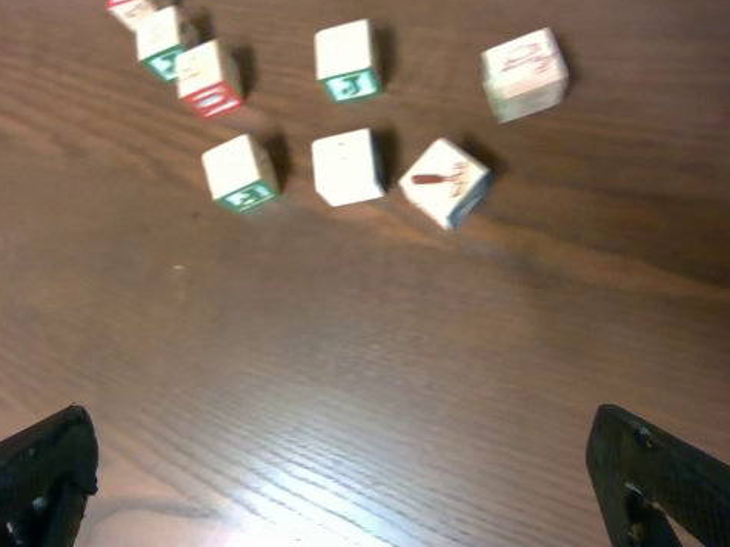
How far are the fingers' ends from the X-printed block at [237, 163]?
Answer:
Around 8.4 inches
